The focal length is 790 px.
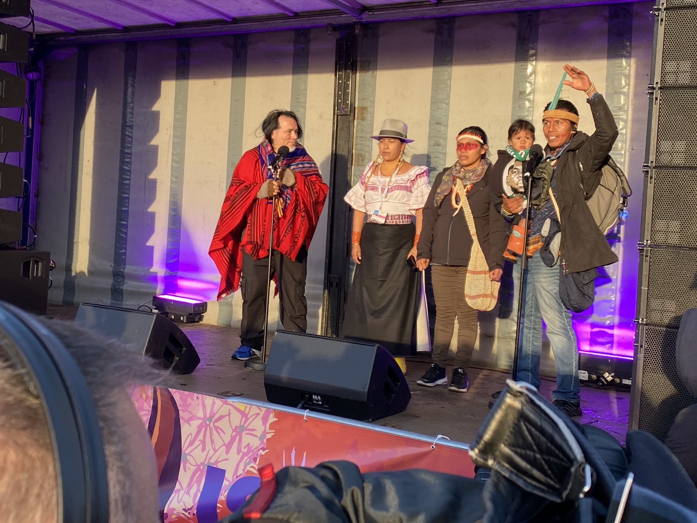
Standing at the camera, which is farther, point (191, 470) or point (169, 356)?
point (169, 356)

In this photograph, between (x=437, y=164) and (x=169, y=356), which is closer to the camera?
(x=169, y=356)

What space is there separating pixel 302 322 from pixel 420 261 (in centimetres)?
112

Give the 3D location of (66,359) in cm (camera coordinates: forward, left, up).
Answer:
(52, 19, -7)

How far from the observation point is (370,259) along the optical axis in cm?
598

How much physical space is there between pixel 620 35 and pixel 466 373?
9.84ft

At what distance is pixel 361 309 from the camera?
19.9 ft

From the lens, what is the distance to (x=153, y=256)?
840 cm

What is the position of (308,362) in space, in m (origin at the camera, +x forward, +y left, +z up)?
(4.26, 0.22, -0.55)

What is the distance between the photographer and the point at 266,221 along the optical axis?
245 inches

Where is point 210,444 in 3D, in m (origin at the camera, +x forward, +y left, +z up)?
(3.01, 0.53, -0.71)

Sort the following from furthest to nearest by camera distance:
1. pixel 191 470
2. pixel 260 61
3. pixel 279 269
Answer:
1. pixel 260 61
2. pixel 279 269
3. pixel 191 470

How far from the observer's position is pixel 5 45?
6.25 meters

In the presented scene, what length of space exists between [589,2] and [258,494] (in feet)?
20.9

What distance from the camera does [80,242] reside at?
345 inches

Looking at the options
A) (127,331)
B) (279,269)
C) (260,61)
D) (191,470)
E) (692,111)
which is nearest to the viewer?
(191,470)

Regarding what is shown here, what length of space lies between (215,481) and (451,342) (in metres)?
3.11

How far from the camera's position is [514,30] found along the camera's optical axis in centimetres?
686

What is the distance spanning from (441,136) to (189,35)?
9.45ft

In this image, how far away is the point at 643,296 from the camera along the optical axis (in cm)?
400

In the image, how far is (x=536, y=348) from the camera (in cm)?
526

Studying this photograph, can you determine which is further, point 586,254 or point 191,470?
point 586,254

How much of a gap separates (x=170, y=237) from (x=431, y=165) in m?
2.92
